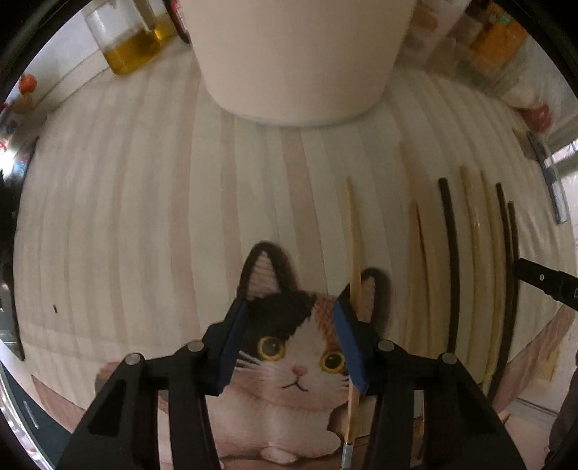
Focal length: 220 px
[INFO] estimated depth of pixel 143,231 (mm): 128
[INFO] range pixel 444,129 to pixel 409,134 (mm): 49
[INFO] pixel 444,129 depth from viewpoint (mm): 145
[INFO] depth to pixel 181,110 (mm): 143
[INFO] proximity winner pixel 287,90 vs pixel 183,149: pixel 287,90
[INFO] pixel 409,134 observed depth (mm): 142
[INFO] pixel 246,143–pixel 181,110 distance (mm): 75
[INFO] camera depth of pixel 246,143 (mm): 138
